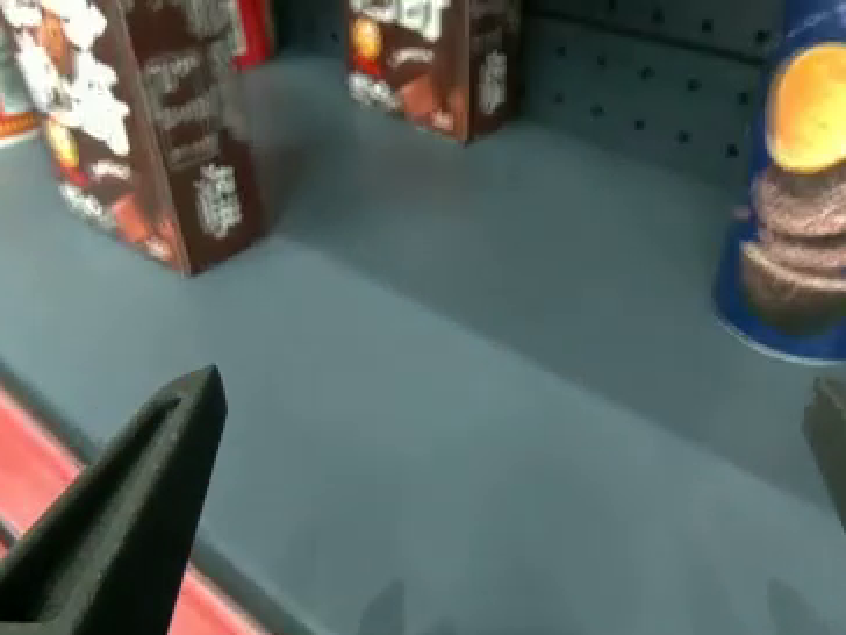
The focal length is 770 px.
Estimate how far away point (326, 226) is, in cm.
36.1
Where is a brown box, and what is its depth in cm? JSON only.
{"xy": [435, 47], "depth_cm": 39.7}
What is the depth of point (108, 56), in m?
0.280
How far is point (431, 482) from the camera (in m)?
0.252
